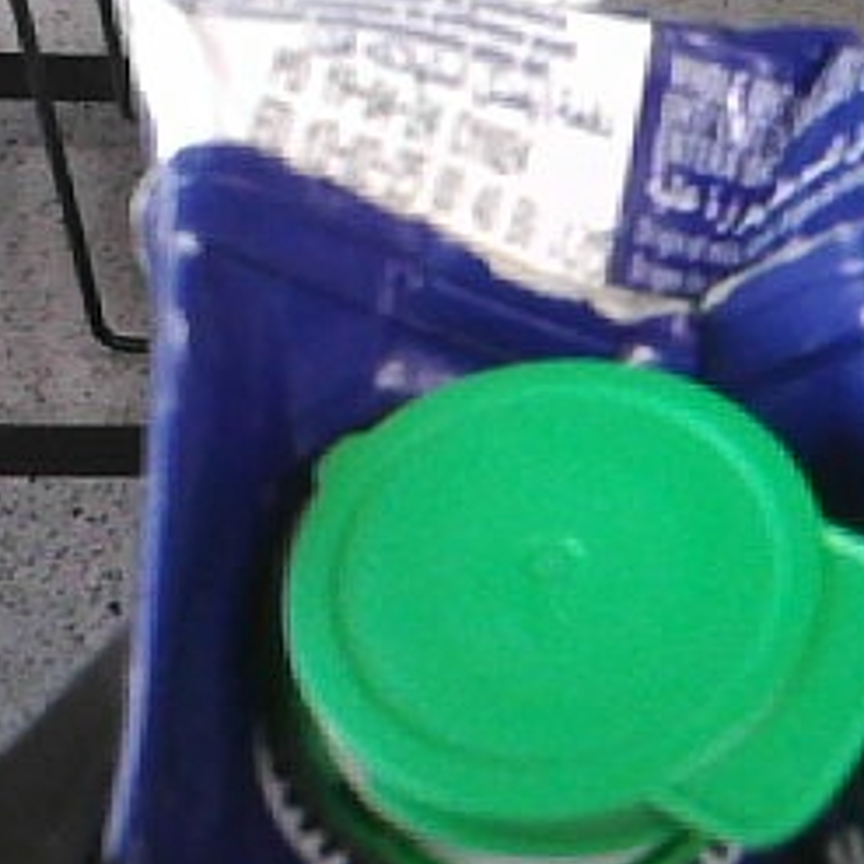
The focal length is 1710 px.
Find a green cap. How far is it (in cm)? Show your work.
Pixel: (589, 638)
Endpoints: (368, 432), (799, 831)
Apparent size = √((799 - 368)² + (831 - 432)²) = 587 px
Physical size ≈ 2.9 cm
Depth = focal length · physical size / apparent size = 1710 · 2.9 / 587 = 8.4 cm
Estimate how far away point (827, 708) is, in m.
0.09
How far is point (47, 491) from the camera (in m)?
0.34
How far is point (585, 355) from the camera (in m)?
0.10
